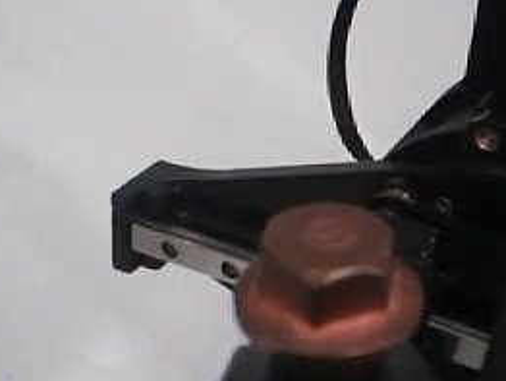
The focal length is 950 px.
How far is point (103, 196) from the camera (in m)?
0.470
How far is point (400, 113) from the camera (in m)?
0.740
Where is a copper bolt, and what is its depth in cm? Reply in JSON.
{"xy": [331, 294], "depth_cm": 8.9}
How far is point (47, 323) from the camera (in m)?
0.388
